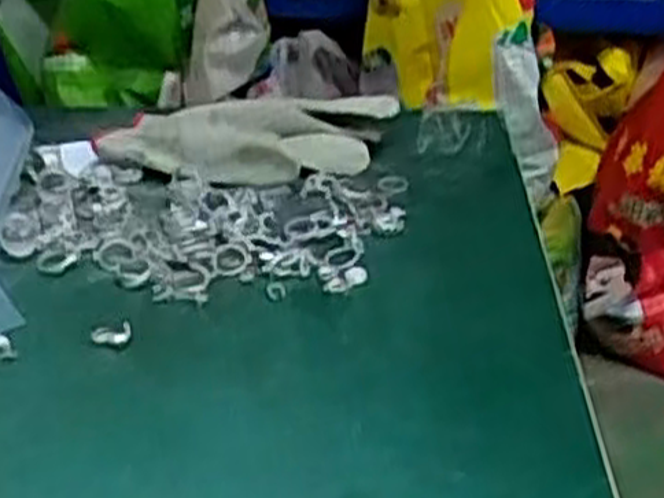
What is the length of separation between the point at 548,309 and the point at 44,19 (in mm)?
1342

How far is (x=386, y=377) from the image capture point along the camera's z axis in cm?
53.2

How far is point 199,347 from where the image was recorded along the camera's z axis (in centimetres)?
55.6

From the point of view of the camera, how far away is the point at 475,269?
0.619m

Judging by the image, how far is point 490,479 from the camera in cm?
46.7

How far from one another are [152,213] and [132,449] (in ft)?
0.761

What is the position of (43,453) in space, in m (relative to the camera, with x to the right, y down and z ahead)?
(-0.130, 0.092, 0.484)

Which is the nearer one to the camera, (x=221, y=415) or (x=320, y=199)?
(x=221, y=415)

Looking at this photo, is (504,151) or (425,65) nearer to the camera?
(504,151)

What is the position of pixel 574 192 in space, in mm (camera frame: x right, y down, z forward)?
(409, -95, 1818)

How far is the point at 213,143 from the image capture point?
0.715 m

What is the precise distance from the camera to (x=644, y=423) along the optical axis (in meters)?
1.698

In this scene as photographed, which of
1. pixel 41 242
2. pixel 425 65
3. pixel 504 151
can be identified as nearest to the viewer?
pixel 41 242

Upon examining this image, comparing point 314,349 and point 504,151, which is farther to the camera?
point 504,151

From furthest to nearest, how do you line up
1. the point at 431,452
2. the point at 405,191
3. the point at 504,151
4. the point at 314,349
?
the point at 504,151, the point at 405,191, the point at 314,349, the point at 431,452

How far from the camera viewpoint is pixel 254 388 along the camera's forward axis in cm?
52.3

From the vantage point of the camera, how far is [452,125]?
2.678 feet

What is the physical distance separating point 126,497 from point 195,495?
0.030 meters

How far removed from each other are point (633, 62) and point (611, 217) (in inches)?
12.51

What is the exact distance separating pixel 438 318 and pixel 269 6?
1.271m

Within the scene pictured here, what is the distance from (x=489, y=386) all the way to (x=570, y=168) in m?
1.387

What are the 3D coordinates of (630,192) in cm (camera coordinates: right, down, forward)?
(46.5, -8.8, 167.6)

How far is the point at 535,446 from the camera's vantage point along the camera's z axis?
48.7 cm
